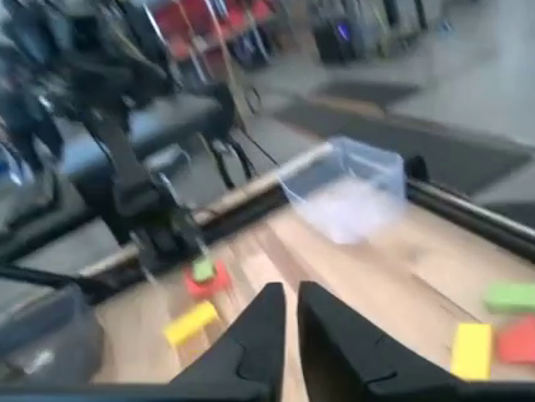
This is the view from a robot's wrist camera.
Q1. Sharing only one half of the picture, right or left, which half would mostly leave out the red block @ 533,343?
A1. left

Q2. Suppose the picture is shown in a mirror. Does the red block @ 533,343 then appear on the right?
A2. no

